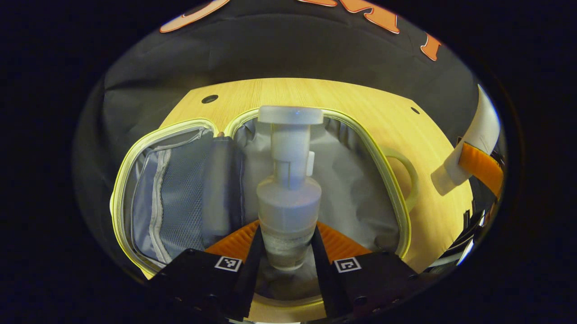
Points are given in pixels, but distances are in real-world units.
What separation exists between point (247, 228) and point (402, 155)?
14.25 inches

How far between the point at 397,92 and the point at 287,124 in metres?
0.775

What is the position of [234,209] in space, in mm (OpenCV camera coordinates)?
(-61, 58, 148)

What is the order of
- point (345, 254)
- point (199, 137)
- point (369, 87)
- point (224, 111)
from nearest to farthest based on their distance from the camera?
point (345, 254) → point (199, 137) → point (224, 111) → point (369, 87)

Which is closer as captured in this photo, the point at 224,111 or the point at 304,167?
the point at 304,167

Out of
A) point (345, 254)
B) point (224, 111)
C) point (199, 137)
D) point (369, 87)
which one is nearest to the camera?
point (345, 254)

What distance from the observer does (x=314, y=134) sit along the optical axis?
0.781 ft

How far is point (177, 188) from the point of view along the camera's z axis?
17.3 centimetres

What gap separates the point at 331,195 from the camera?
19.4 centimetres

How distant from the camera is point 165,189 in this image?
169mm

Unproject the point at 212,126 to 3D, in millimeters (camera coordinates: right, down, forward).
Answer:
(-118, -67, 198)

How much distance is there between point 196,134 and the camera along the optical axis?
0.709 ft

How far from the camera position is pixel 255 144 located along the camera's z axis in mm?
251

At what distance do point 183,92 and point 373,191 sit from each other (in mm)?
711

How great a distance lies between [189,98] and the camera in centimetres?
37.7

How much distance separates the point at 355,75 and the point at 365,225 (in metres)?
0.586

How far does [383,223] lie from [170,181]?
13.07 inches

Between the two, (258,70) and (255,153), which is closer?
(255,153)

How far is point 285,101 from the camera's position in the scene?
35.9cm

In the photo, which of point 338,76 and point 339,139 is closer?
point 339,139

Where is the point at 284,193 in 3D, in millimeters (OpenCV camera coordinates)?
(-2, 21, 92)

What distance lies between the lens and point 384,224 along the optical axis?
0.148 metres

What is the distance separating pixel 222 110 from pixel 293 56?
311 mm
